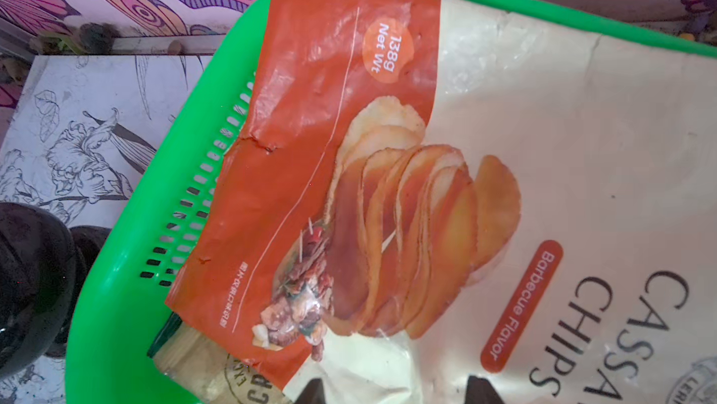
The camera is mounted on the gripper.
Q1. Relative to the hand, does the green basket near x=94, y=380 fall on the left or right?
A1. From what I can see, left.

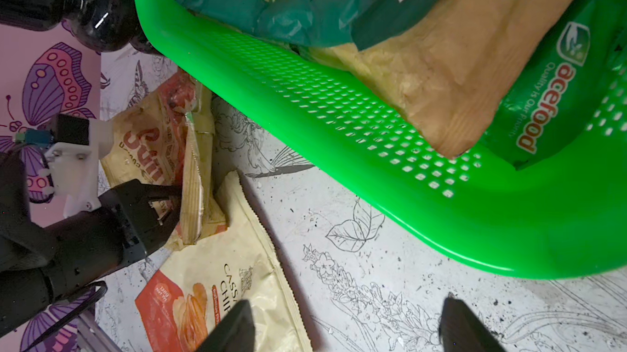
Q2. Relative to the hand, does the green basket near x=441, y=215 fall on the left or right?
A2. From what I can see, right.

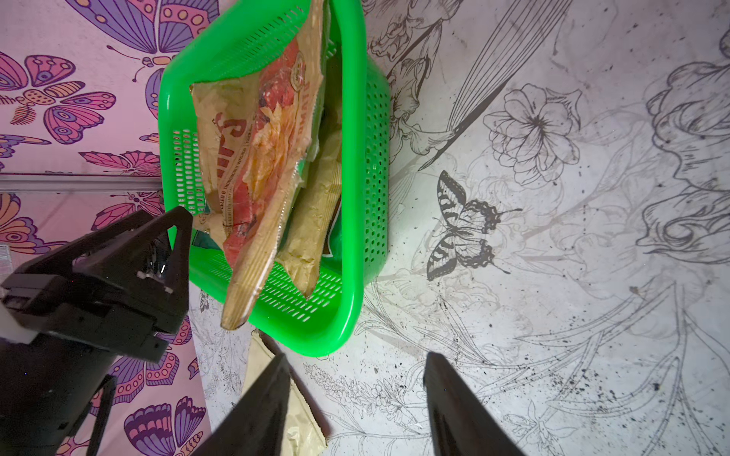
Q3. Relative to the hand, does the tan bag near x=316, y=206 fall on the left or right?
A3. From what I can see, left.

